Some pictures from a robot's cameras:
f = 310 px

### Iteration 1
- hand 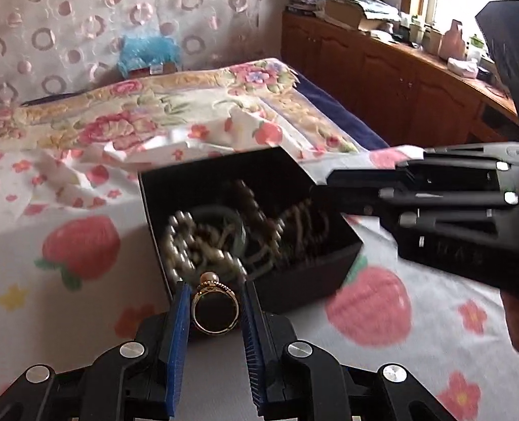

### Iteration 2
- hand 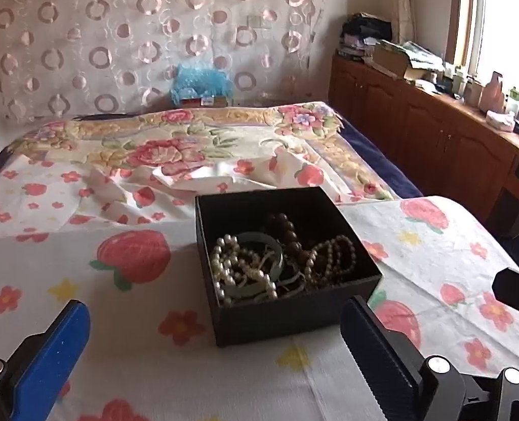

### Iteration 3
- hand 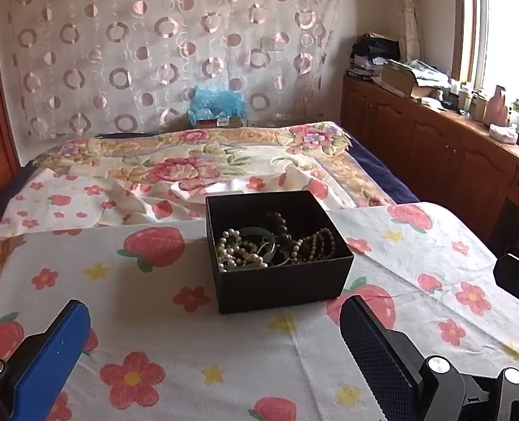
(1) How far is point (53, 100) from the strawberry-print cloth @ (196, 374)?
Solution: roughly 2.157 m
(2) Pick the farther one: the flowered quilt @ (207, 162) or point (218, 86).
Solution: point (218, 86)
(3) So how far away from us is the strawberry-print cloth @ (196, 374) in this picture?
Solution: roughly 0.226 m
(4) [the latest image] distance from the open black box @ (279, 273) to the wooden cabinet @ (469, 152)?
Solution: roughly 1.440 m
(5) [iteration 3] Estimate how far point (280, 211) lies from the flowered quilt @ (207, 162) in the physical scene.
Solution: roughly 0.886 m
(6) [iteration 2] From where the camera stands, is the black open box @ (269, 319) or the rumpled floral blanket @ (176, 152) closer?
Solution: the black open box
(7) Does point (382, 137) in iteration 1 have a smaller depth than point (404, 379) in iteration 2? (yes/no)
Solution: no
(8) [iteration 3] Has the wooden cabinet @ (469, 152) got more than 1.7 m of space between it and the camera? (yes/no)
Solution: no
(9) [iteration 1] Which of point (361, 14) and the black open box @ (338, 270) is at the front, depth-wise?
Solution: the black open box @ (338, 270)
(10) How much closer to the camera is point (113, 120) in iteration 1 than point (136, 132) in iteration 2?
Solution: 0.195 m
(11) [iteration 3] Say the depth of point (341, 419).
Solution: roughly 0.199 m
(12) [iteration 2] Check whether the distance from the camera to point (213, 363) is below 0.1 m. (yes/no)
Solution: no
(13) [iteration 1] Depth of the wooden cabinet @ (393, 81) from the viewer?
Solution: roughly 1.373 m
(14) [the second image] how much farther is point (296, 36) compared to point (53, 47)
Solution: roughly 0.466 m
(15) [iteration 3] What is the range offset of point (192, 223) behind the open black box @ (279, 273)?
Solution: roughly 0.137 m
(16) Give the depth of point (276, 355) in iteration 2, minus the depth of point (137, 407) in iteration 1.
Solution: 0.164 m
